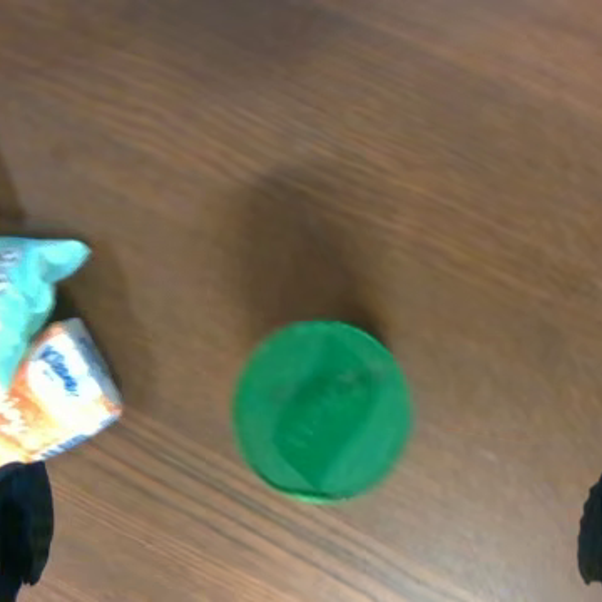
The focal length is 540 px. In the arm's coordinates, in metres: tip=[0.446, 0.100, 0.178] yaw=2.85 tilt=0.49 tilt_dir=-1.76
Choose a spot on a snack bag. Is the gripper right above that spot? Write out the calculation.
Snack bag: at (20, 425)
Spot straight below the gripper: (323, 413)
Offset right in the picture ~ -0.149 m
Offset up in the picture ~ -0.018 m
Picture right, in the arm's axes = (cos(yaw), sin(yaw)) = (cos(2.85), sin(2.85)) = (-0.958, 0.287)
Picture up, in the arm's axes = (-sin(yaw), cos(yaw)) = (-0.287, -0.958)
Move = offset right * picture right + offset up * picture up = -0.149 * (-0.958, 0.287) + (-0.018) * (-0.287, -0.958) = (0.148, -0.026) m
New position = tip + move = (0.446, 0.100) + (0.148, -0.026) = (0.594, 0.074) m
Distance to move = sqrt(0.148**2 + (-0.026)**2) = 0.150 m
Lined up (within 0.02 m)? 0.150 >= 0.02, so no
